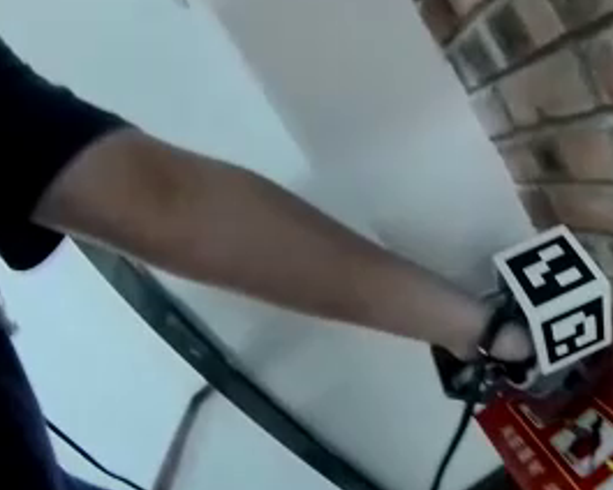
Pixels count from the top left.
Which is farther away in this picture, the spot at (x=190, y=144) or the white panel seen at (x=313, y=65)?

spot at (x=190, y=144)

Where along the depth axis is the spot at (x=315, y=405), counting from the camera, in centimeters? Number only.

64.0

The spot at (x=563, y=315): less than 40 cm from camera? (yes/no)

Yes

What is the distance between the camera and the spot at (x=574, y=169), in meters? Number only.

0.273

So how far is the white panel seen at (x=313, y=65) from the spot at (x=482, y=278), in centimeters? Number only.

35.3

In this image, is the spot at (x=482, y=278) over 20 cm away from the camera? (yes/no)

Yes

